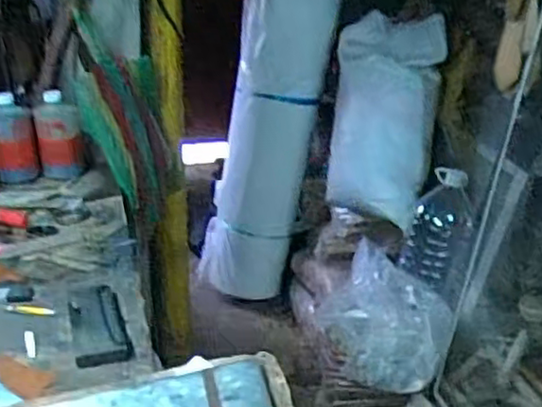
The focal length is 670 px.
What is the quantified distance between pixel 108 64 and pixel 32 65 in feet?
1.00

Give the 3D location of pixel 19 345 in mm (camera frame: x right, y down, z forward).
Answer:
(-267, 150, 729)

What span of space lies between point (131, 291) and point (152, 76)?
0.67m

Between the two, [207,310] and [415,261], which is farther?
[207,310]

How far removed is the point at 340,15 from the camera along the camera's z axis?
2428 millimetres

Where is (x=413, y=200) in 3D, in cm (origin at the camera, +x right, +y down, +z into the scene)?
(42.4, -1.0, 197.3)

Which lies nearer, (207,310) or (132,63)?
(132,63)

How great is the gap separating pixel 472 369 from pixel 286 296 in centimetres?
72.6

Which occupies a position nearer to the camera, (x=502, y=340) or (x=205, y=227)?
(x=502, y=340)

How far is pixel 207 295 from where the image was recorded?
7.923 feet

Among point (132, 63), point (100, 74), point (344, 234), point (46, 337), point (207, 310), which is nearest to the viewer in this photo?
point (46, 337)

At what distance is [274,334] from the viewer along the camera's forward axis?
2241mm

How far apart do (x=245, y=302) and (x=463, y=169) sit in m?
0.94

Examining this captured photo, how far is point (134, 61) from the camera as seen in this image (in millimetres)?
1330

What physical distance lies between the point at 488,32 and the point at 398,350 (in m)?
1.00

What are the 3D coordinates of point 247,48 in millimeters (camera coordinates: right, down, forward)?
(-75, -494, 2152)

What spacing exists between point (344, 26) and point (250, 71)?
0.52 metres

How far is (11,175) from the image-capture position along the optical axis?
1181mm

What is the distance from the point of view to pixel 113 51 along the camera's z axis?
1.29 m

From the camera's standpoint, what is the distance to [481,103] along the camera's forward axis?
76.29 inches

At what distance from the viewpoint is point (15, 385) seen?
0.67 meters

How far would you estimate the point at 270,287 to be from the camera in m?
2.42

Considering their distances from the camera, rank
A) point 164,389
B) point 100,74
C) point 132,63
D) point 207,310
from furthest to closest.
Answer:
point 207,310 > point 132,63 > point 100,74 > point 164,389
